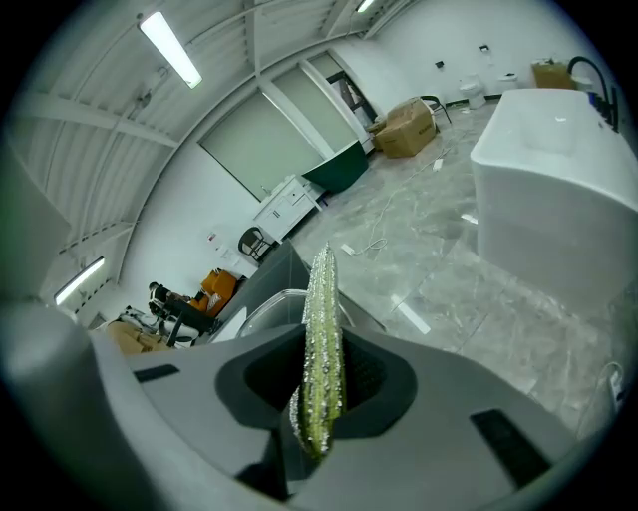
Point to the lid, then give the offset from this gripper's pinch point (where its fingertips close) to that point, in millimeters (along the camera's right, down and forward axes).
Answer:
(275, 305), offset (-67, 43, 138)

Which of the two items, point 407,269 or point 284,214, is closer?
point 407,269

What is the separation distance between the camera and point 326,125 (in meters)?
2.617

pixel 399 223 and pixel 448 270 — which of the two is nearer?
pixel 448 270

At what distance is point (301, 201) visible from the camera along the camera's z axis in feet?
8.287

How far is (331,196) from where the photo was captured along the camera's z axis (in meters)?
2.855

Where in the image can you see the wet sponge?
[322, 349]

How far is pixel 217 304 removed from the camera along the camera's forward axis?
2.527 m

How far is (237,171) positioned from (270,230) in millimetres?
1396

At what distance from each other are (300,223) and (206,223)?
192.9 cm

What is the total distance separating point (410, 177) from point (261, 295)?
198.6cm

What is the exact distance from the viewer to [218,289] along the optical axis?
8.251 feet

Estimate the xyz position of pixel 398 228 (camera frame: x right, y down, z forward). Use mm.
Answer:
(695, -197, 1211)

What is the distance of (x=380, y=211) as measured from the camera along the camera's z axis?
5.013 ft

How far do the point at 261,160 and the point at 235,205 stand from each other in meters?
1.023

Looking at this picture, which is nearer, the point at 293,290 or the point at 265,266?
the point at 293,290

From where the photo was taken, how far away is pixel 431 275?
2.567 feet

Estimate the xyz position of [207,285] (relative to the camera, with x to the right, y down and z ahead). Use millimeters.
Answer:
(-2369, 756, 2734)

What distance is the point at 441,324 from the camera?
590mm
